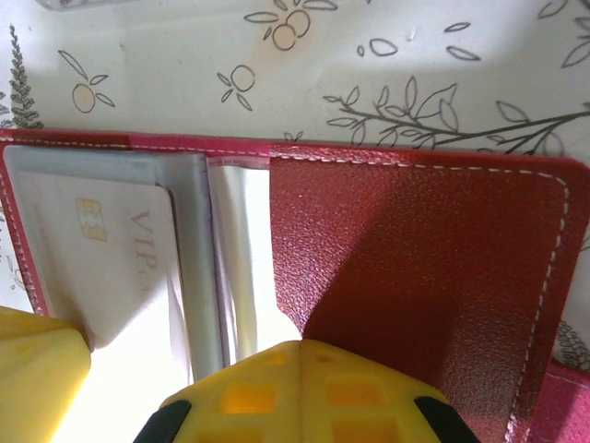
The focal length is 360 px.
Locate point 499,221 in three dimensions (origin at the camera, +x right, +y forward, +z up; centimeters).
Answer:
(3.7, 6.5, 0.0)

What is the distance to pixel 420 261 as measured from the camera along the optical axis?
0.239ft

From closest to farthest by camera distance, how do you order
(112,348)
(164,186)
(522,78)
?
(522,78) < (164,186) < (112,348)

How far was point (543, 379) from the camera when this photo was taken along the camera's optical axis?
0.071 meters

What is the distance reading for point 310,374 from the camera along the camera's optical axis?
72 millimetres

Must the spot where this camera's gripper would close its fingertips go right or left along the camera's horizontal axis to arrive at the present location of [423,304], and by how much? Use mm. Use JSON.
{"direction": "right", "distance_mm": 25}

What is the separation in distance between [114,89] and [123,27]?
0.016 meters

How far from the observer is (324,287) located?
8.3 centimetres

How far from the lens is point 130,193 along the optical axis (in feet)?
0.282

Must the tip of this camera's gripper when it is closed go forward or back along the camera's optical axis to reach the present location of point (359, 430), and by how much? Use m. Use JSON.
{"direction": "back", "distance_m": 0.035}

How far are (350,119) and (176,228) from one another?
46 millimetres

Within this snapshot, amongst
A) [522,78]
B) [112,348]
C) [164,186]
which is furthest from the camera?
[112,348]

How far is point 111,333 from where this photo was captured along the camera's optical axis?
4.25 inches

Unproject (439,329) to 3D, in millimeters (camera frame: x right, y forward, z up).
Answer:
(30, 76, -23)

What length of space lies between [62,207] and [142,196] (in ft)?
0.102

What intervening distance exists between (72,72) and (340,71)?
3.04 inches

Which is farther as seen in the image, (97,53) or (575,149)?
(97,53)

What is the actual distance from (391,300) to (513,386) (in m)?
0.030

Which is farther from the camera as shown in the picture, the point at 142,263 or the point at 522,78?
the point at 142,263

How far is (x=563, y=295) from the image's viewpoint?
0.216ft

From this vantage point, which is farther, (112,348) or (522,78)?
(112,348)

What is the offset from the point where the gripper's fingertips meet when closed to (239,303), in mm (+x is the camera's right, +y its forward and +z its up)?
(-17, 1, 14)

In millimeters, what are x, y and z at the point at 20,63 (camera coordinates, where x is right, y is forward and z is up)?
(-82, 106, 47)

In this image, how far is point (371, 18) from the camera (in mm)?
66

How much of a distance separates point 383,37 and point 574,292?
0.059 m

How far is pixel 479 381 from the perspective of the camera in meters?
0.076

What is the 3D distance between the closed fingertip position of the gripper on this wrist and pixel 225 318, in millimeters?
23
